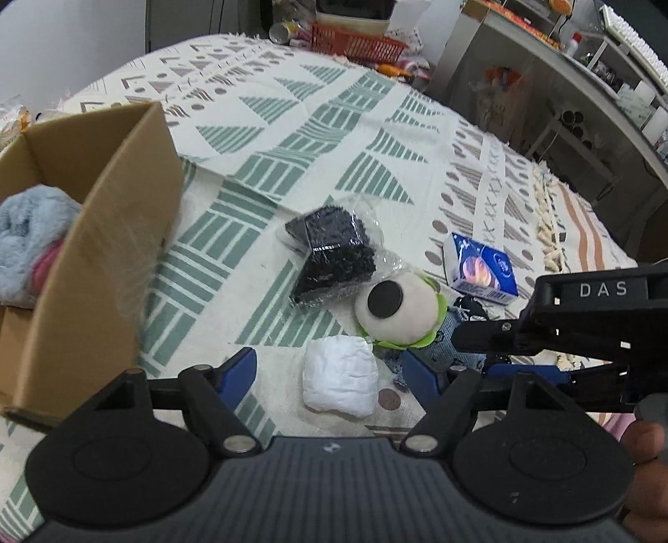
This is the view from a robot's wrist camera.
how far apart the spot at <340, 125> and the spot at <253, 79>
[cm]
16.6
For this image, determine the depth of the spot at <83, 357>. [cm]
9.8
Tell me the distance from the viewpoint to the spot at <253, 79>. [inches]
14.9
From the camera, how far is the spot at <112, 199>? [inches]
4.8
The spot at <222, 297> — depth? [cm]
20.2
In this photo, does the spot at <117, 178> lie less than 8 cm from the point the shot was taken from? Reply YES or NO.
NO
